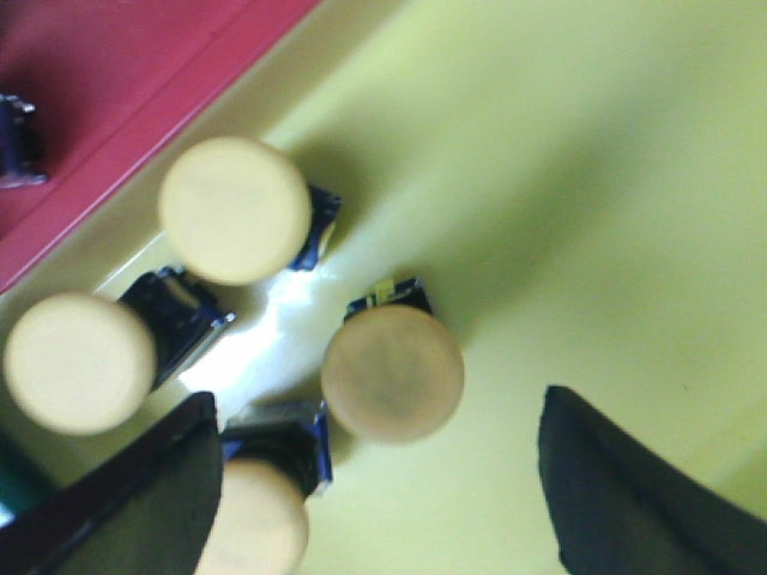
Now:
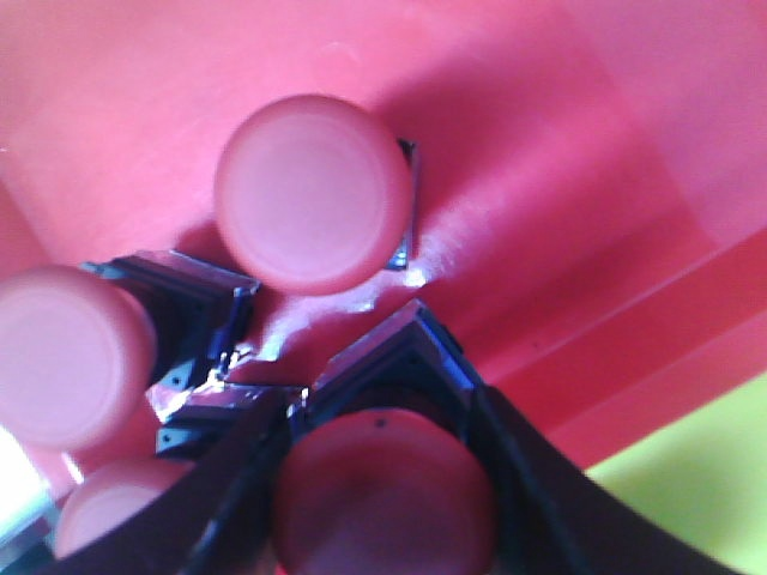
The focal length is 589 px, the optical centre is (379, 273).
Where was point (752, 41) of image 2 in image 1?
out of view
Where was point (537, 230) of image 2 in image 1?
out of view
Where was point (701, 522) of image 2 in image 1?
[375, 168]
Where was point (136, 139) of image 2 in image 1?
out of view
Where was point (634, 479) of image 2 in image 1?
[318, 142]
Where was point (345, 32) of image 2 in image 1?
out of view
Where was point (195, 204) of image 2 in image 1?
out of view
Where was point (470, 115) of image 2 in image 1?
out of view
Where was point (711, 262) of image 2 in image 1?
out of view
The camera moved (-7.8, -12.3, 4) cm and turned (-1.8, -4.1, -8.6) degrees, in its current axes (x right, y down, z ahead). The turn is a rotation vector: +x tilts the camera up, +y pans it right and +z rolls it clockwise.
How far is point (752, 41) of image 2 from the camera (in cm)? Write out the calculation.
Same point in image 1: out of view, so can't triangulate
Depth ≈ 16.9 cm
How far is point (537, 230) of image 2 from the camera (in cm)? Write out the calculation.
Same point in image 1: out of view, so can't triangulate
Depth ≈ 18.1 cm
